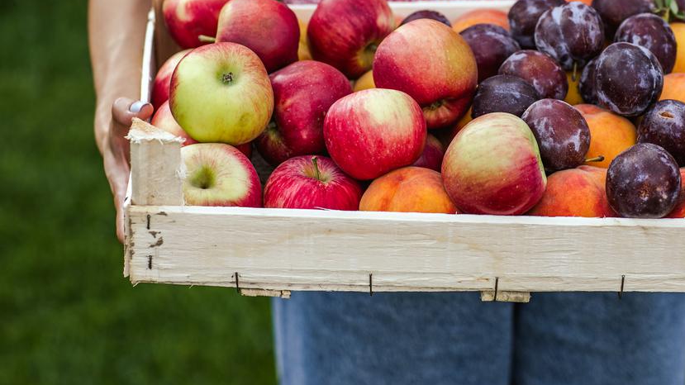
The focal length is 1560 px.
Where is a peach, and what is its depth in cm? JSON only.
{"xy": [407, 192], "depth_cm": 103.5}
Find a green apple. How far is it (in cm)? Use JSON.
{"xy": [221, 93], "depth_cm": 105.0}
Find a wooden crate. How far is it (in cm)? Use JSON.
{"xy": [492, 240], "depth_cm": 100.7}
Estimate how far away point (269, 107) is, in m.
1.08
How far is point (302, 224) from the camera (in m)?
1.00
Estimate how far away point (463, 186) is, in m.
1.01
